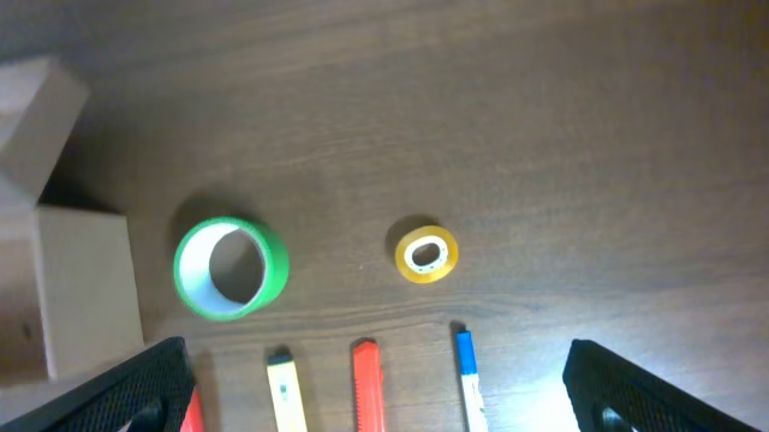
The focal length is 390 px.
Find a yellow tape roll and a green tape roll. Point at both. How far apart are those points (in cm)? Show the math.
Yellow tape roll: at (423, 274), depth ≈ 35.8 cm
Green tape roll: at (201, 295), depth ≈ 35.3 cm
Gap in the image plane ≈ 20.3 cm
Depth gap = 35.8 - 35.3 = 0.5 cm
Total distance = sqrt(gap in the image plane^2 + depth gap^2) = sqrt(20.3^2 + 0.5^2) = 20.3 cm
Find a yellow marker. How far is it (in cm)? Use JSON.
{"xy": [281, 370], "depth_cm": 36.3}
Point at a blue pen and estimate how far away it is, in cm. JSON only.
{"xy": [469, 370], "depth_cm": 35.5}
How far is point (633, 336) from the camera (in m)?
0.360
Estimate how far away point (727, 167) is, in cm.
36.6
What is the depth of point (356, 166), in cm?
38.9
